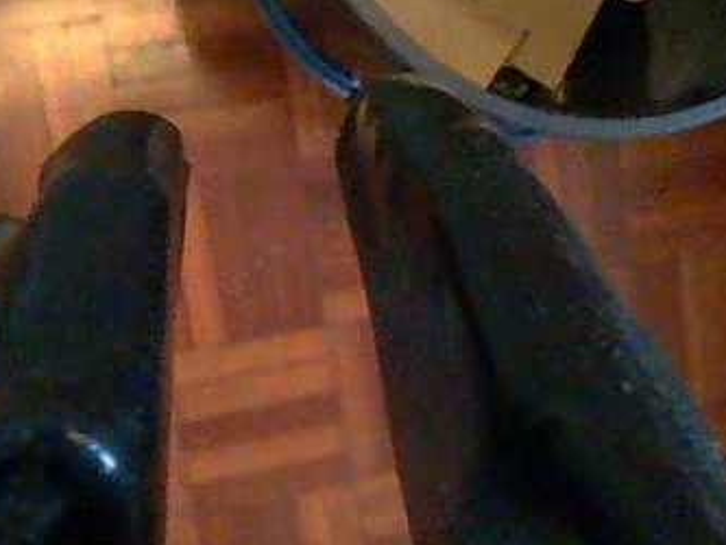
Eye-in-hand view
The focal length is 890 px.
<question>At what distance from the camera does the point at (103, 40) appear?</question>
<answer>613 mm.</answer>
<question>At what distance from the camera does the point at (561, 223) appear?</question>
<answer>71 mm.</answer>
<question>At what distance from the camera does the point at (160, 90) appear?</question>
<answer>629 mm.</answer>
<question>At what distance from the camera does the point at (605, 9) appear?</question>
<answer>502 mm.</answer>
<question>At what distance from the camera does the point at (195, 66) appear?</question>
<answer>630 mm.</answer>
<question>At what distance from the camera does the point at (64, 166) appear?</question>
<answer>73 mm.</answer>
